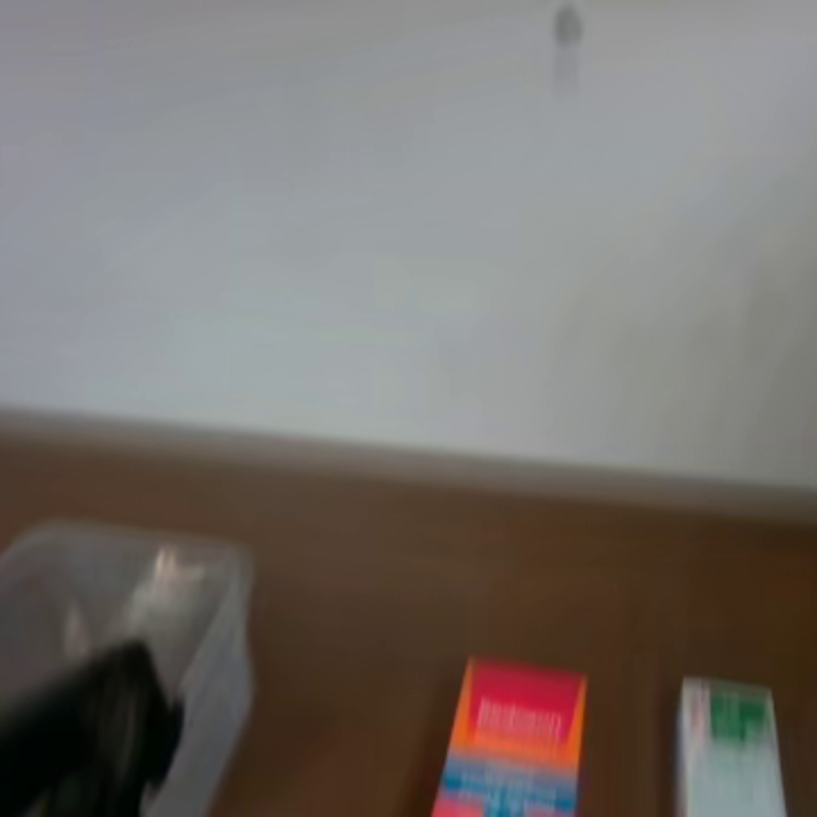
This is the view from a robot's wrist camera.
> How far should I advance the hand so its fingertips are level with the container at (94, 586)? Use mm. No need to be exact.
260 millimeters.
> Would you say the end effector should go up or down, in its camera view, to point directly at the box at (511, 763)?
Down.
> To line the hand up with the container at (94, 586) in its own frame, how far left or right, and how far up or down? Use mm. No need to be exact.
Left 238 millimeters / down 193 millimeters.
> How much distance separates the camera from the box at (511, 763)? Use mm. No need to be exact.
369 millimeters.
